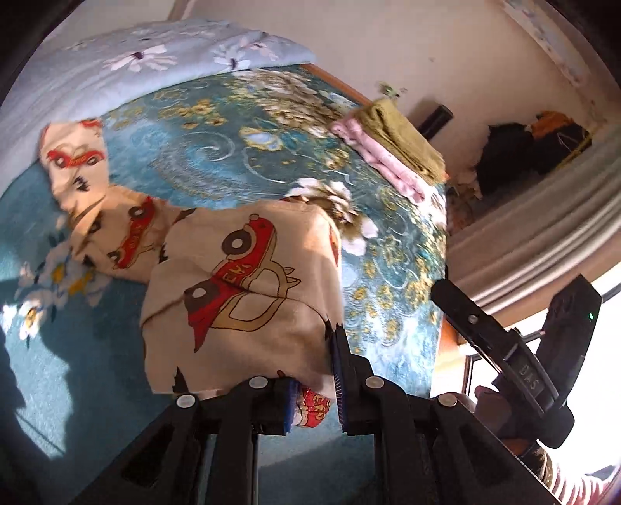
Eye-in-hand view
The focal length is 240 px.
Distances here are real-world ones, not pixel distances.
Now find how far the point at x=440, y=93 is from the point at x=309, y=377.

about 68.7 inches

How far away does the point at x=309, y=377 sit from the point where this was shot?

about 4.0 inches

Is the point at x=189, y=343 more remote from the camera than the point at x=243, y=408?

yes

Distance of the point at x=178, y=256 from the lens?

about 5.9 inches

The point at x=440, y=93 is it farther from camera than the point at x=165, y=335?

yes

